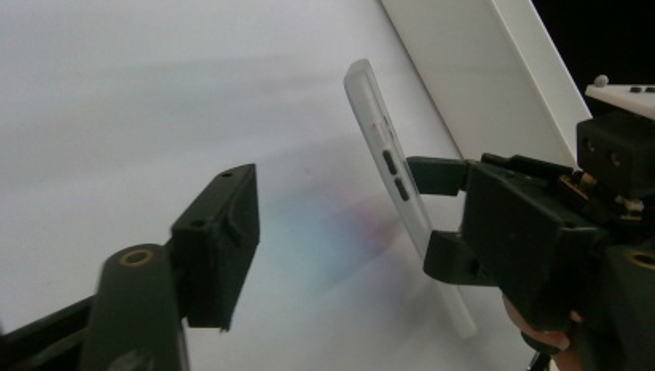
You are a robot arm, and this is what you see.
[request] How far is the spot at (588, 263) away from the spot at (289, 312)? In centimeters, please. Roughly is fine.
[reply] The distance is about 17 centimeters.
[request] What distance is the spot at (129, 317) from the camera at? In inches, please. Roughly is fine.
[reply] Estimated at 2 inches.
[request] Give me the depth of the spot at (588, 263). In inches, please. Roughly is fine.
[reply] 3 inches or so.
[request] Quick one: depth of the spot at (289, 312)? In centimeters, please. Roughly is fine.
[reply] 21 centimeters.
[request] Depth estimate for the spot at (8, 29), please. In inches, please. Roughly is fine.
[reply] About 7 inches.
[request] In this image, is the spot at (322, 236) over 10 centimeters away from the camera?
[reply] Yes
